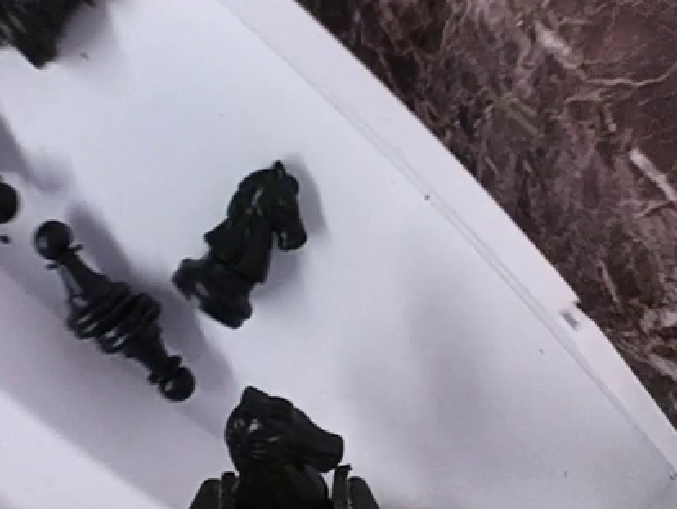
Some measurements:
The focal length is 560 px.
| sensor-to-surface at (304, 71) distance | 0.07 metres |
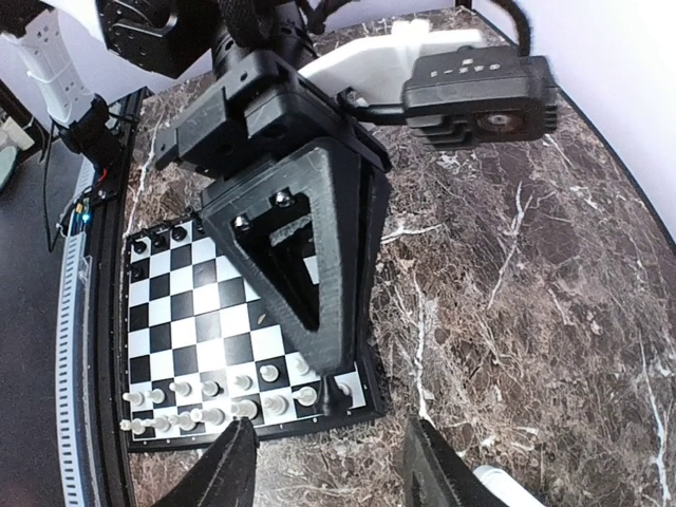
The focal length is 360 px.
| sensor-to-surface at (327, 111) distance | 0.12 metres |
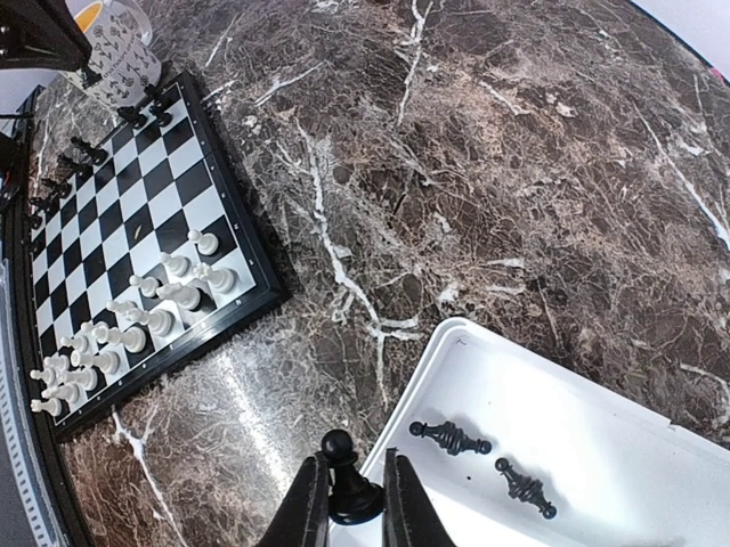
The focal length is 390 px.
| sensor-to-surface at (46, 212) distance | 0.35 metres |
